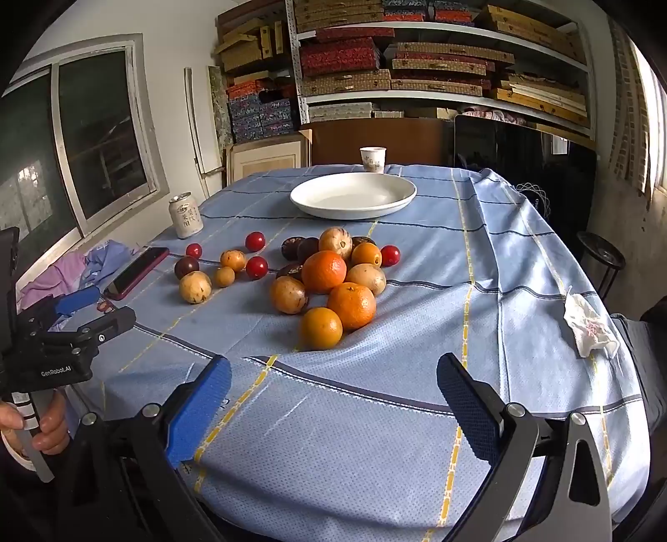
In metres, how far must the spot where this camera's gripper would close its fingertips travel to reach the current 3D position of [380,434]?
0.074

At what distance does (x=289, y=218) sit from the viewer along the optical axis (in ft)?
1.593

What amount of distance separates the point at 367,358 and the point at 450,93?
1520mm

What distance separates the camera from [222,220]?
1.750 ft

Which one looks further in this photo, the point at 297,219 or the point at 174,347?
the point at 297,219

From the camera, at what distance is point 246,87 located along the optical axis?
1.358 m

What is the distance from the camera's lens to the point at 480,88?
0.932 m

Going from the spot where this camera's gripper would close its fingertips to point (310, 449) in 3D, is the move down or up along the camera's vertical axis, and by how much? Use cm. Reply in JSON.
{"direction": "down", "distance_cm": 6.9}

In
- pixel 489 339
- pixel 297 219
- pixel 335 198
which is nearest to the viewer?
pixel 489 339

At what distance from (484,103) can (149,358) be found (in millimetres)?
1696

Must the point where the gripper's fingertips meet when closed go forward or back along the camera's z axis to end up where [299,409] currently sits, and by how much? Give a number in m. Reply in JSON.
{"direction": "forward", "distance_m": 0.038}

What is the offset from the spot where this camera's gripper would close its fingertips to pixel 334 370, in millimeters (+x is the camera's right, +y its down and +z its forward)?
(-2, 33, 72)

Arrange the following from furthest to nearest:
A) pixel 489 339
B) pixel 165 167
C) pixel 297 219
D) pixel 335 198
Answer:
1. pixel 165 167
2. pixel 335 198
3. pixel 297 219
4. pixel 489 339

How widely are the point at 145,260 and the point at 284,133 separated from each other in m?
1.473

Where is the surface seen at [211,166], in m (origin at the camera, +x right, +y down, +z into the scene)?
(-0.876, -0.833, 1.529)

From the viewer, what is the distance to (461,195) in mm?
525

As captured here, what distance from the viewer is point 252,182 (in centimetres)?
76.2

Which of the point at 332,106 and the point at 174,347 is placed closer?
the point at 174,347

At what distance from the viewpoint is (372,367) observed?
204 mm

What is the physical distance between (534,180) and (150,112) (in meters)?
2.230

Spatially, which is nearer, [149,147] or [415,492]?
[415,492]

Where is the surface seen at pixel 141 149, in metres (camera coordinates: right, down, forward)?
(-1.152, -0.803, 1.043)

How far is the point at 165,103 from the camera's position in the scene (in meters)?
1.005

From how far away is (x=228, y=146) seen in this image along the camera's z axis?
157.7 centimetres

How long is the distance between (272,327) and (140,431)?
201 mm

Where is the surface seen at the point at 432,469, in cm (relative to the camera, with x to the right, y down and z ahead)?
(6.2, 11.8, 12.4)

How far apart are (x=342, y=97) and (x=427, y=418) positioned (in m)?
1.606
